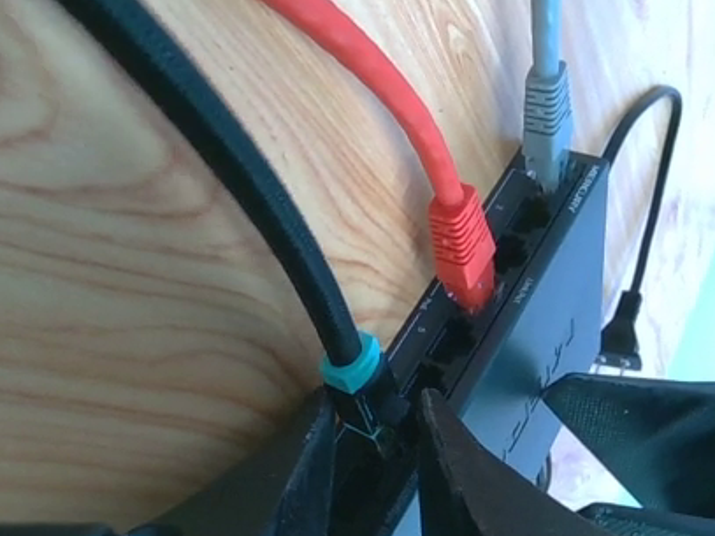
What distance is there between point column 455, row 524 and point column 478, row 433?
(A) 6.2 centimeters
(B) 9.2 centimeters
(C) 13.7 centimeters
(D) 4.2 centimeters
B

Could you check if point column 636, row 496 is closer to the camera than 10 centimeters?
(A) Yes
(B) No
B

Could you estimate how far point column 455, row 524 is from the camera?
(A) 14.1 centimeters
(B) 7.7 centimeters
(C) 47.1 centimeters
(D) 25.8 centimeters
B

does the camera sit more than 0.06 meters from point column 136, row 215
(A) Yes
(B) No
A

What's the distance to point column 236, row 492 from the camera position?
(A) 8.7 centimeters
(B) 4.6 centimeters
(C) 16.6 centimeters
A

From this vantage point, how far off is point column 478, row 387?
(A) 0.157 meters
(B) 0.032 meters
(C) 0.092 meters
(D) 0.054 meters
A

